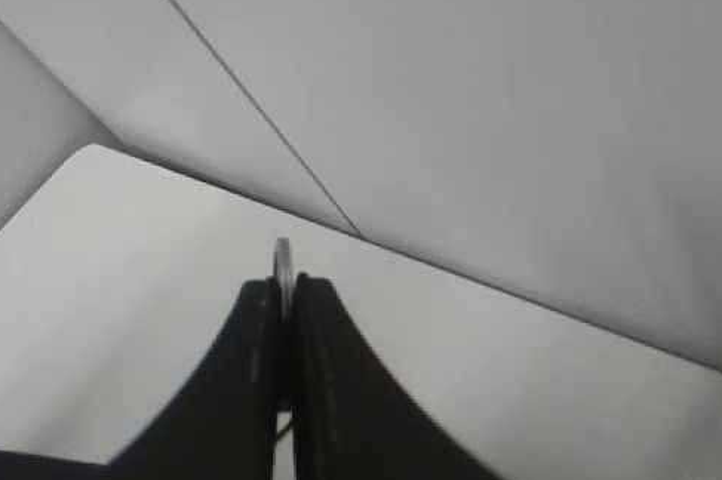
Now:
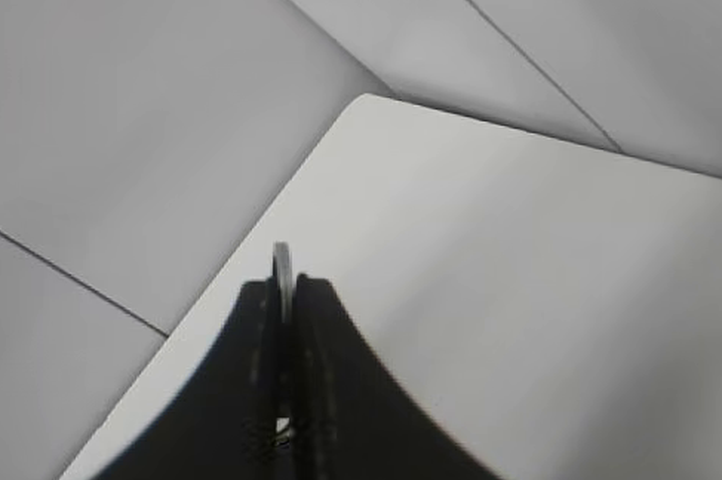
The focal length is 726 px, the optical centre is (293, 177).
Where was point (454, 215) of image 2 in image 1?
[191, 286]
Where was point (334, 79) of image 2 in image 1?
[58, 124]
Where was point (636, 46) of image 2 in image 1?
[390, 145]
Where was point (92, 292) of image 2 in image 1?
out of view
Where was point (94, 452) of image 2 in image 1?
out of view
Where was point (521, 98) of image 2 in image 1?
[264, 171]
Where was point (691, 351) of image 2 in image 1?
hidden
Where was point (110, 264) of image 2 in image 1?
out of view
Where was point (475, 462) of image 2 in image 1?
on the gripper
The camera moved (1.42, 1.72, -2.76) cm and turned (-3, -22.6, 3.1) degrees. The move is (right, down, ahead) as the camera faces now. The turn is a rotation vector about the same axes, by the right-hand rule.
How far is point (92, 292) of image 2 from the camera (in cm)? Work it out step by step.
In image 1: out of view, so can't triangulate
Depth ≈ 74.5 cm
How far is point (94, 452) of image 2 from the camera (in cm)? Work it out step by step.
In image 1: out of view, so can't triangulate
Depth ≈ 73.8 cm
